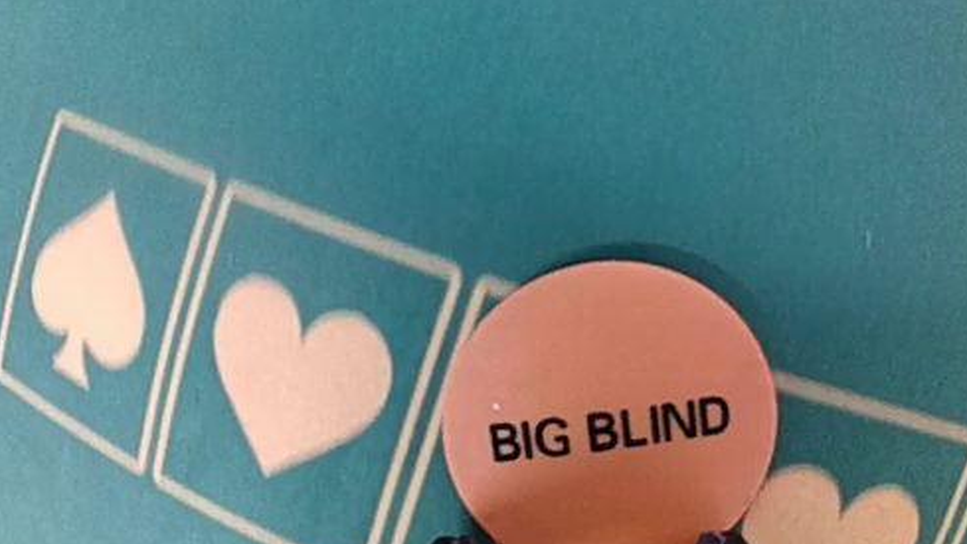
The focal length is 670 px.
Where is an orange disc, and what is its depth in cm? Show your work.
Location: (614, 400)
Edges: (443, 420), (776, 420)
Apparent size = 776 - 443 = 333 px
Physical size ~ 4.8 cm
Distance from the camera = focal length * physical size / apparent size = 670 * 4.8 / 333 = 9.7 cm
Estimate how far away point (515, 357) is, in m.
0.093
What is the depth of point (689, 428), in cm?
9.2
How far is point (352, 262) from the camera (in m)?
0.099
